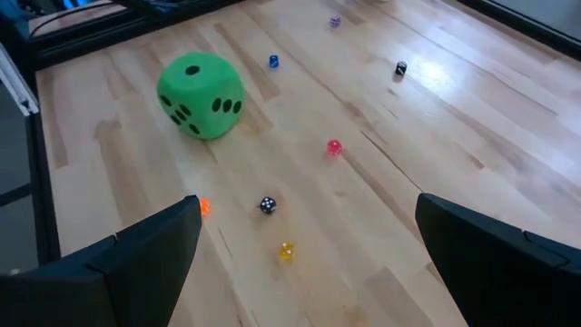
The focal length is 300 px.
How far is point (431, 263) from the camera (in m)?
0.28
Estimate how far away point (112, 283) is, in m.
0.06
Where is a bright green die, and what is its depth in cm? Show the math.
Pixel: (201, 89)
Opposite edges: (173, 61), (231, 125)
Apparent size = sqrt((231 - 173)^2 + (125 - 61)^2) = 86 px
Actual size ≈ 10.2 cm
Distance from the camera = focal length * actual size / apparent size = 300 * 10.2 / 86 = 35.6 cm
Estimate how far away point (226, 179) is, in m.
0.35
